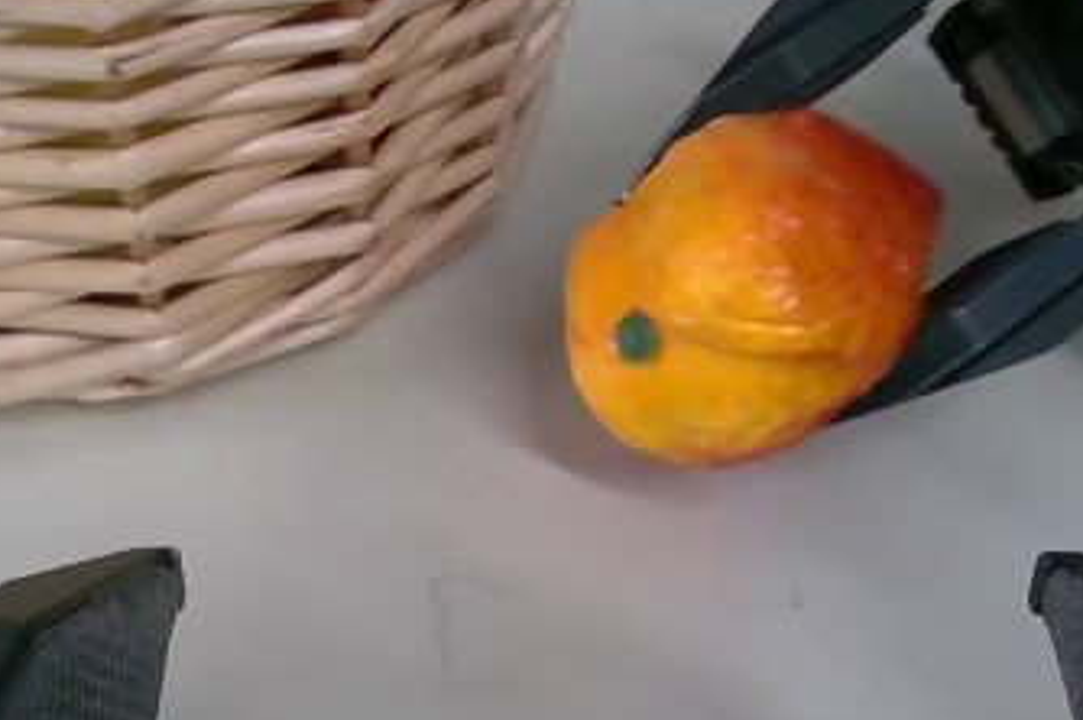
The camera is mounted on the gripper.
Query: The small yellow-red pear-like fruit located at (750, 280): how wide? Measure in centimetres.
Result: 5.5 cm
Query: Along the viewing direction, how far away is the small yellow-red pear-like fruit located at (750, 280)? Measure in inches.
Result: 6.5 in
